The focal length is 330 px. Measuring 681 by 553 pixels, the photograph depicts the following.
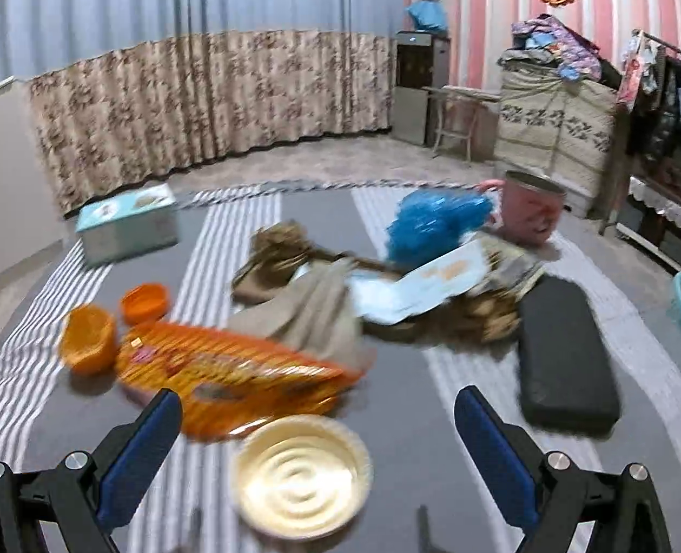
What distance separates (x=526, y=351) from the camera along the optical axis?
0.190 meters

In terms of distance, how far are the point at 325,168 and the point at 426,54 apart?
1422mm

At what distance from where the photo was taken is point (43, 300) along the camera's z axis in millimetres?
228

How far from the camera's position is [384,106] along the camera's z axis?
2743 mm

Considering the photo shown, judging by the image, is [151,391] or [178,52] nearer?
[151,391]

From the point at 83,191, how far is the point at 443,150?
2.652 metres

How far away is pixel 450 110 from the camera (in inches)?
93.94

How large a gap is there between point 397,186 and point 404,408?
32.3 cm

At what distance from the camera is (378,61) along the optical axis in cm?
246.5

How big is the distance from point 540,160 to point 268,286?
2130 millimetres

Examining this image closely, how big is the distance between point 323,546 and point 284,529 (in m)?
0.022

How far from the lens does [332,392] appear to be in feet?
0.547

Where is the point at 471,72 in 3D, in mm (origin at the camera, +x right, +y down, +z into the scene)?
(1116, -1706, 2247)

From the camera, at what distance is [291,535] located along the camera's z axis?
103 mm

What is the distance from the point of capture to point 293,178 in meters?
1.850

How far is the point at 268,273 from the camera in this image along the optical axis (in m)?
0.258

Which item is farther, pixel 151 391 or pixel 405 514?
pixel 151 391

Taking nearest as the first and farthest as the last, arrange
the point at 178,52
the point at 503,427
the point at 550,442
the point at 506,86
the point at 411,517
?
the point at 503,427, the point at 411,517, the point at 550,442, the point at 178,52, the point at 506,86

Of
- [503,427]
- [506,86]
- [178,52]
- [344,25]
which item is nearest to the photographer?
[503,427]

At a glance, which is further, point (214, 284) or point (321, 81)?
point (321, 81)

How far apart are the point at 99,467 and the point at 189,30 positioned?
233.6 cm

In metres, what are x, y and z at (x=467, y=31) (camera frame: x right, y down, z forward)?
(1.084, -2.043, 2.065)

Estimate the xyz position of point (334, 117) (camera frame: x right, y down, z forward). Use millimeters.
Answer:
(-31, -1332, 2577)
